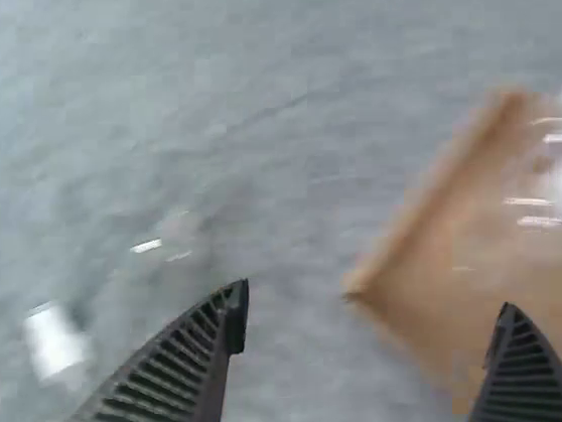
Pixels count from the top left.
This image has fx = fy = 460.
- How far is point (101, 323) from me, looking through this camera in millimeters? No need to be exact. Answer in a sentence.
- Point (101, 323) has a depth from the camera of 284 mm.
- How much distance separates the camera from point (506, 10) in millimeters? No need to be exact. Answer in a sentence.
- Point (506, 10) appears at a camera distance of 318 mm.
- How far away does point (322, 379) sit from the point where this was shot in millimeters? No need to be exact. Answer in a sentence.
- Point (322, 379) is at a depth of 261 mm.
